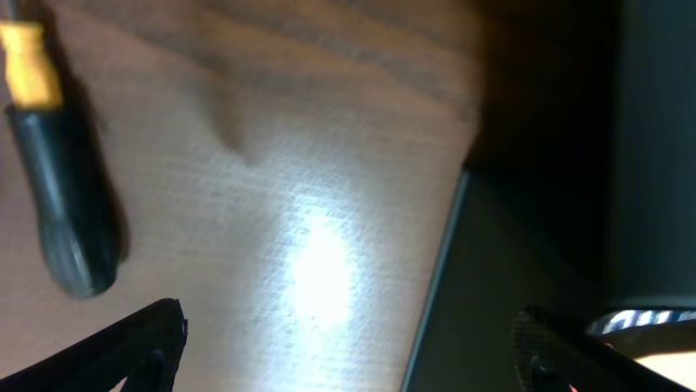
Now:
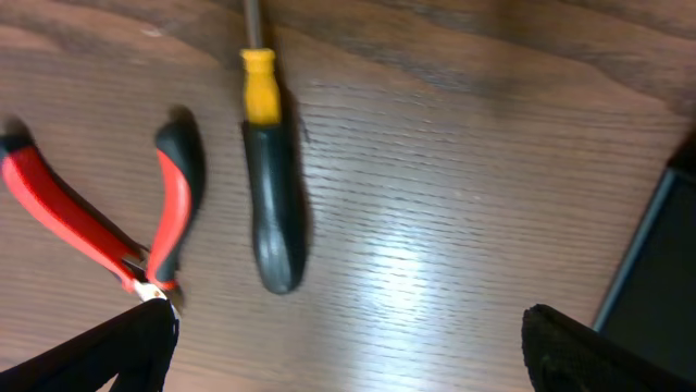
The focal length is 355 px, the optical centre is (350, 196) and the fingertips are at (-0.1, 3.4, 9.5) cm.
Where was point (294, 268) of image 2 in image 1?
[93, 268]
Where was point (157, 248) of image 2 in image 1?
out of view
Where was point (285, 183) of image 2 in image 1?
[73, 175]
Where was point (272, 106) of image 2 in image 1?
[43, 88]
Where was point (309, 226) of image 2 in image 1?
[123, 225]
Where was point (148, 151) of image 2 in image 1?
out of view
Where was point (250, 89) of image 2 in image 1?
[12, 70]
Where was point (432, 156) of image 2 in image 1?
[243, 149]
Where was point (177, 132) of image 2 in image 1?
out of view
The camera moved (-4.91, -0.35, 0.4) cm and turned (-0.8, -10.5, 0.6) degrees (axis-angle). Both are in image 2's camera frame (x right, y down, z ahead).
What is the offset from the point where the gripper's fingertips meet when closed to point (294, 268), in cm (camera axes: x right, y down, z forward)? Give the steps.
Match in image 1: (93, 268)
Lens distortion: small
Corrected for the turn = (93, 268) rotated by (0.8, 10.5, -0.6) degrees = (183, 258)
Parallax in x = 183 - 294 = -111 px
Pixels from centre = 183 - 350 = -167 px
Depth = (focal length · move right - pixels from centre · move ahead) / parallax = (355 · (-4.91) - (-167) · 0.4) / (-111) = (-1743.05 - (-66.8)) / (-111) = -1676.25 / (-111) = 15.1 cm
Right of the camera = (x - centre x) · depth / focal length = (294 - 350) · 15.1 / 355 = -2.4 cm
Down from the camera = (y - centre y) · depth / focal length = (268 - 196) · 15.1 / 355 = 3.1 cm
From the fingertips = (right, down, depth) - fingertips = (-2.4, 3.1, 15.1) - (-0.1, 3.4, 9.5) = (-2.3, -0.3, 5.6) cm
Between the fingers? no
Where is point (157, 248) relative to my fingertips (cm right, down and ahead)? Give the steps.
Match in image 1: out of view, so can't triangulate
Estimated depth ≈ 15.7 cm
Right of the camera = (x - centre x) · depth / focal length = (157 - 350) · 15.7 / 355 = -8.5 cm
Down from the camera = (y - centre y) · depth / focal length = (248 - 196) · 15.7 / 355 = 2.3 cm
From the fingertips = (right, down, depth) - fingertips = (-8.5, 2.3, 15.7) - (-0.1, 3.4, 9.5) = (-8.4, -1.1, 6.2) cm
Between the fingers? no
